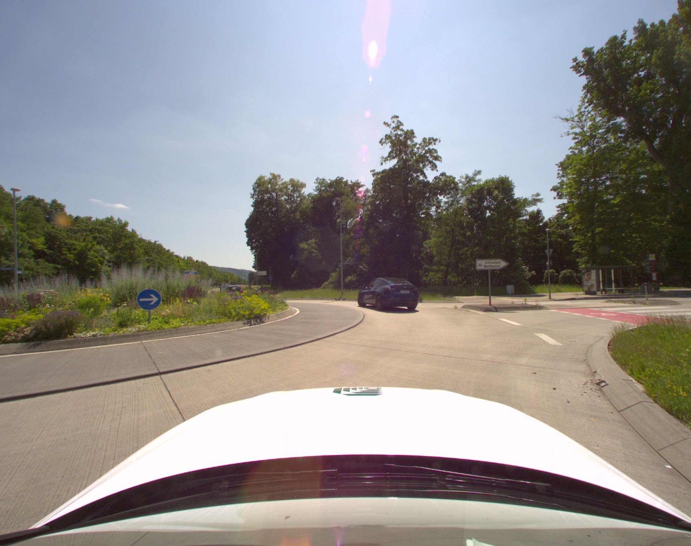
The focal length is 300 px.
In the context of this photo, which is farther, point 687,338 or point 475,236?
point 475,236

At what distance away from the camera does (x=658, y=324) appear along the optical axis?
6722 mm

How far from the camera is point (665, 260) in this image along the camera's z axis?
3343cm

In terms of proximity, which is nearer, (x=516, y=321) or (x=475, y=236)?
(x=516, y=321)

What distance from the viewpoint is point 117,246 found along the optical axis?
59256 millimetres

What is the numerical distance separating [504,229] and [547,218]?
2444 centimetres

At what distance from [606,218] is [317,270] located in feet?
123

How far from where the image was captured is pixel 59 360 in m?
5.54

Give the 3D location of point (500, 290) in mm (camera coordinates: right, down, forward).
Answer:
(14566, 1642, 27469)

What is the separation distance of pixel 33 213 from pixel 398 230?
2000 inches

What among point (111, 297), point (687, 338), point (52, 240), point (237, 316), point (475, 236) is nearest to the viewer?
point (687, 338)

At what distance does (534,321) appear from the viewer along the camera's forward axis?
10.2 metres

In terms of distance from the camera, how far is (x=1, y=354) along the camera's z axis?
6.05m

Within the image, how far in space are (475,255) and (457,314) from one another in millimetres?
22378

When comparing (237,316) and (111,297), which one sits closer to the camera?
(237,316)

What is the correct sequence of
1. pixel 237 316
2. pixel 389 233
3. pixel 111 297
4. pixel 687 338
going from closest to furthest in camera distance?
pixel 687 338, pixel 237 316, pixel 111 297, pixel 389 233

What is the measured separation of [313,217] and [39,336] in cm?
5156

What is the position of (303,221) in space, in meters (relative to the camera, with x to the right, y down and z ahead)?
(-7.63, -9.43, 54.98)

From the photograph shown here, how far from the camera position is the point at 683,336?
6.31 meters

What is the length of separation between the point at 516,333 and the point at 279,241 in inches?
2006

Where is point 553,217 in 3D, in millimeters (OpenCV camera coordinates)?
(34706, -9226, 48532)

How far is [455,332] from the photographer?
817 centimetres

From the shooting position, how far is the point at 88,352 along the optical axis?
6049 mm
